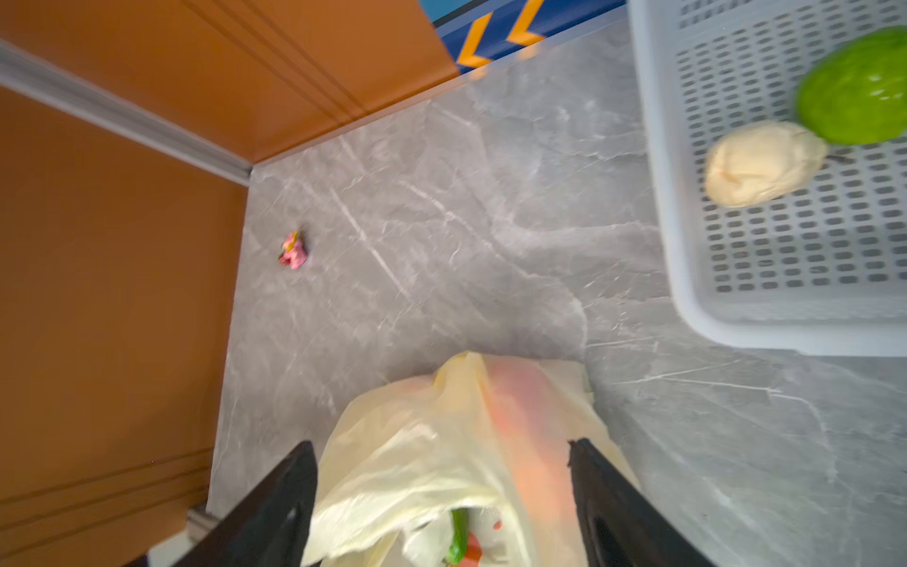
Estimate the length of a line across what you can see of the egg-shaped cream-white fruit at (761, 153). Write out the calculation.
True size ≈ 6.0 cm
Edge pixels: (752, 124), (776, 198)
Size in the image = √((776 − 752)² + (198 − 124)²) = 78 px
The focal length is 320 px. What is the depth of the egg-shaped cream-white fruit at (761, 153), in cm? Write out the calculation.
Depth = focal length × true size / size in the image = 320 × 6.0 / 78 = 24.6 cm
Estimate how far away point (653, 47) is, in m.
0.274
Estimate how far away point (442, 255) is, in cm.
46.8
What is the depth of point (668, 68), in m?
0.357
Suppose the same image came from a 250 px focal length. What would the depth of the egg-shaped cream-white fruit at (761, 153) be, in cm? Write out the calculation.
Depth = focal length × true size / size in the image = 250 × 6.0 / 78 = 19.2 cm
